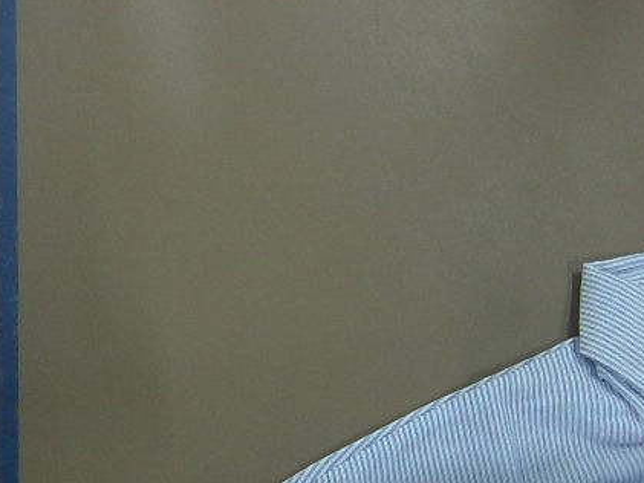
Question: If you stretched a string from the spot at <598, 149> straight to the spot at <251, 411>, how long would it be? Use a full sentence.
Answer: In the real scene, the spot at <598, 149> and the spot at <251, 411> are separated by 8.2 inches, point to point.

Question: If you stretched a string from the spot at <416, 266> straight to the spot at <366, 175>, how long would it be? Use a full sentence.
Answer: In the real scene, the spot at <416, 266> and the spot at <366, 175> are separated by 1.9 inches, point to point.

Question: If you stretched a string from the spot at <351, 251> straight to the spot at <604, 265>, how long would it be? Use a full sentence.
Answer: In the real scene, the spot at <351, 251> and the spot at <604, 265> are separated by 4.5 inches, point to point.

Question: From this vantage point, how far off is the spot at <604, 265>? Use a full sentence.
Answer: The distance from the camera to the spot at <604, 265> is 13.0 inches.

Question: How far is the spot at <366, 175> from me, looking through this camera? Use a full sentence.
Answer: In this image, the depth of the spot at <366, 175> is roughly 13.2 inches.

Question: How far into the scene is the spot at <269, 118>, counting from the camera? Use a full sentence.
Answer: In this image, the depth of the spot at <269, 118> is roughly 13.3 inches.

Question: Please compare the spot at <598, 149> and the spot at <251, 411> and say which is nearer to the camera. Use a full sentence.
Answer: Depth-wise, of the spot at <598, 149> and the spot at <251, 411>, the nearer is the spot at <251, 411>.

